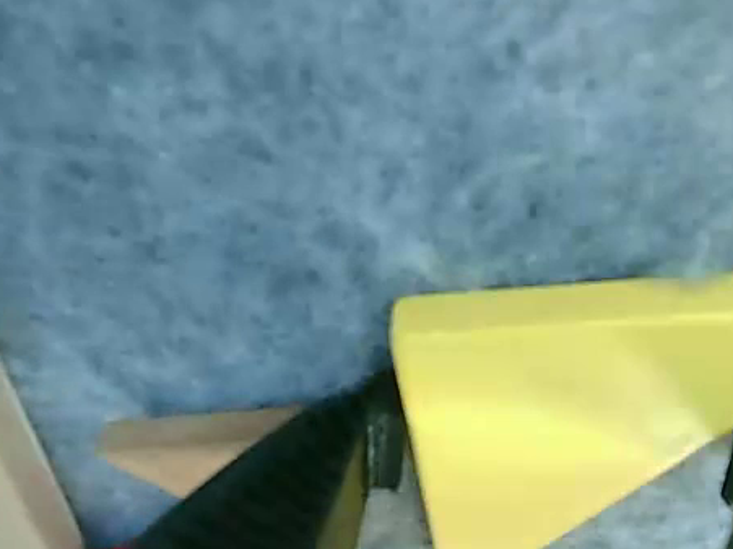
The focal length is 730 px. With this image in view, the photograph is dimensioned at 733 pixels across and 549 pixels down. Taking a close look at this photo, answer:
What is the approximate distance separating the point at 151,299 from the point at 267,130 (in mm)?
33

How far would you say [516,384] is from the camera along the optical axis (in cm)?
9.7

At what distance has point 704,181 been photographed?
0.085 metres

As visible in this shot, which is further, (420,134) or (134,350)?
(134,350)

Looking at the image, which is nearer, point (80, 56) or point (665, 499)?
point (80, 56)

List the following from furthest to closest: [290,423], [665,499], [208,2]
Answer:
1. [665,499]
2. [290,423]
3. [208,2]

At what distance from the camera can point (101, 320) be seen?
0.109 m

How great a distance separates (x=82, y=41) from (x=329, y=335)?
4.9cm

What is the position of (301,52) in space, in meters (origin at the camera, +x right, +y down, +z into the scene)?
(-0.007, -0.024, 0.080)

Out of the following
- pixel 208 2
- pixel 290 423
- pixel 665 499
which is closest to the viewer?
pixel 208 2

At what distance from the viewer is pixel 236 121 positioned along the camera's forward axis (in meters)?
0.086

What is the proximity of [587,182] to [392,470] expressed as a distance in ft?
0.170

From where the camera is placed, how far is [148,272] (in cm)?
10.2

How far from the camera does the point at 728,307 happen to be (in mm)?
89

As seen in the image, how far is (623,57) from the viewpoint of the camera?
0.253 ft

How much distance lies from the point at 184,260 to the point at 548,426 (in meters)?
0.055

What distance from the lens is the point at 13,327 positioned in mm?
111

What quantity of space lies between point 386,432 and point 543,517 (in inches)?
1.21

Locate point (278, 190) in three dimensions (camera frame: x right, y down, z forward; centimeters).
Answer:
(-1.1, -1.0, 9.2)

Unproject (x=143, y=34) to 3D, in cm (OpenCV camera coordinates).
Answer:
(-2.4, -2.6, 8.1)

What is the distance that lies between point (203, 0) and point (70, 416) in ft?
0.244

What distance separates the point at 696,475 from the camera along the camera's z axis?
0.120m

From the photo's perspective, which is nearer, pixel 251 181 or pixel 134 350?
pixel 251 181
